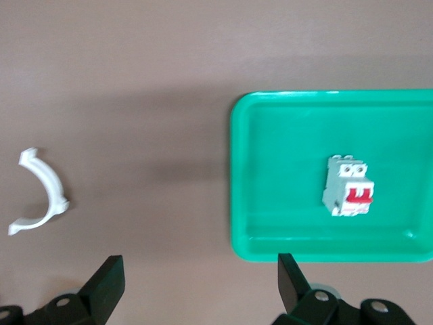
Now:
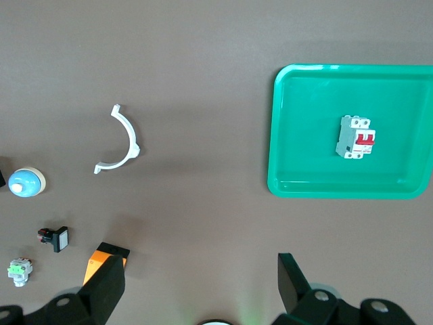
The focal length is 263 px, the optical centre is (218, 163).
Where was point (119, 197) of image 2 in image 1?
[50, 257]
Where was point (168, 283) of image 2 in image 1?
out of view
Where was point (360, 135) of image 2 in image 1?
[353, 190]
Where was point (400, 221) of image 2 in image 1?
[411, 284]
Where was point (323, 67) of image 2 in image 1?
[298, 94]
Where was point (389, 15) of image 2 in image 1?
[391, 18]
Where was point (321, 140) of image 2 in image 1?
[302, 187]
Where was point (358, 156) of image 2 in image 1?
[351, 214]
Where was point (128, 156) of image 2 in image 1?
[52, 212]
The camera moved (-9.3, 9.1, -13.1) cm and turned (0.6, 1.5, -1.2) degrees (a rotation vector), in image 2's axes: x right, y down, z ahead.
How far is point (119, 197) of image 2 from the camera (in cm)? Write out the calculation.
In image 1: (50, 257)
Lens distortion: small
Corrected for the turn = (50, 257) rotated by (-0.6, -1.5, 1.2) degrees = (37, 258)
Disparity in x = 37 − 119 = -82 px
Pixels from centre = 37 − 218 = -181 px
Depth = (focal length × move right − pixels from centre × move ahead) / disparity = (263 × (-9.3) − (-181) × (-13.1)) / (-82) = (-2445.9 − 2371.1) / (-82) = -4817 / (-82) = 58.7 cm
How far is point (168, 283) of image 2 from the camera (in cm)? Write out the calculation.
In image 1: out of view, so can't triangulate
Estimated depth ≈ 65.1 cm
